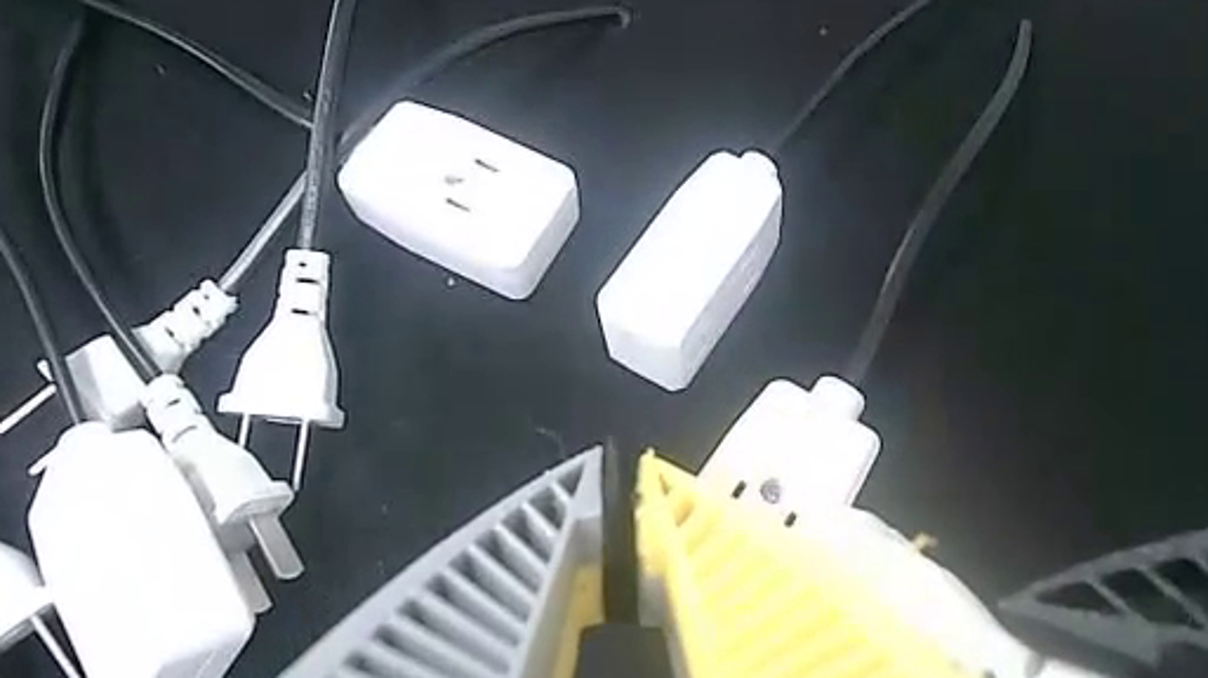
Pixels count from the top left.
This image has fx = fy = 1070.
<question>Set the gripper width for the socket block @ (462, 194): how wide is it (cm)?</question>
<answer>3.3 cm.</answer>
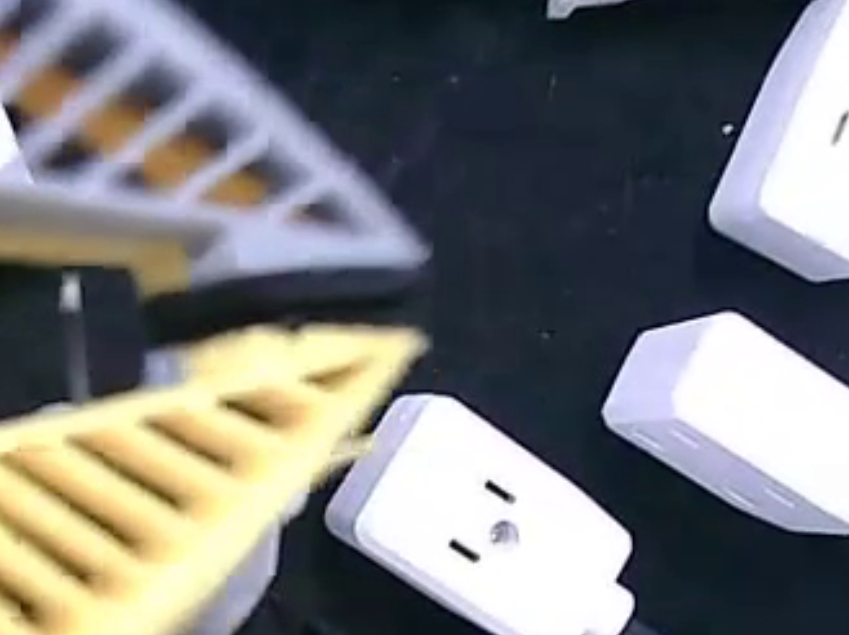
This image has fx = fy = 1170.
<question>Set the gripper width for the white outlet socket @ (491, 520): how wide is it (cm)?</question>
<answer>2.9 cm.</answer>
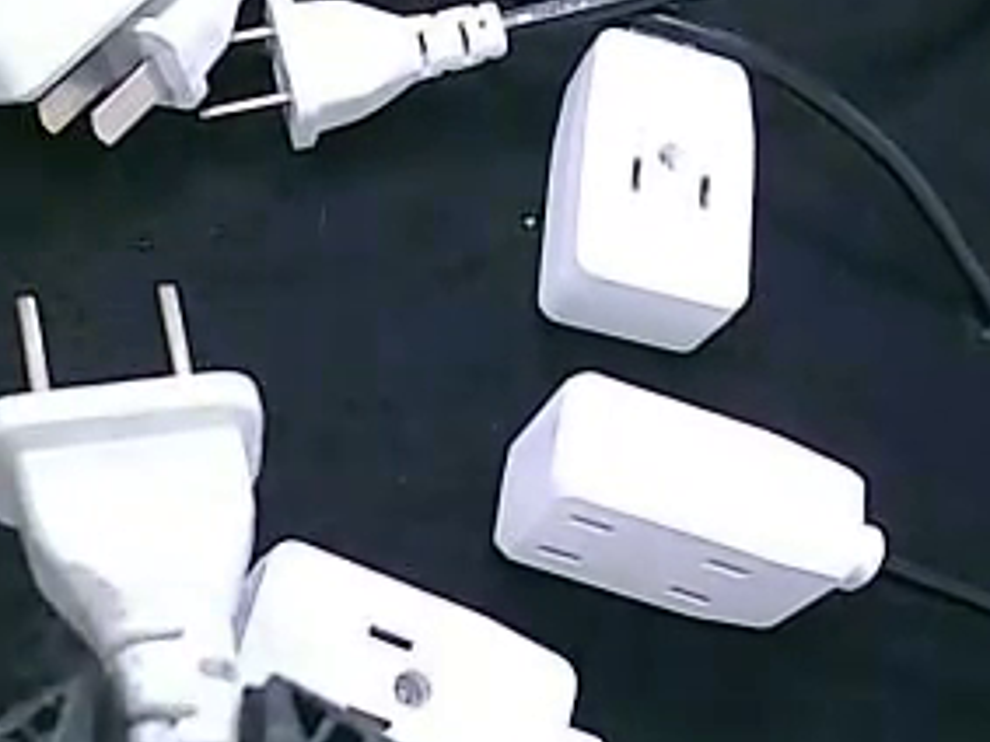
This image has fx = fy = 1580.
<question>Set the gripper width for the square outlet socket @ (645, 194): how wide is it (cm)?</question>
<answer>3.2 cm.</answer>
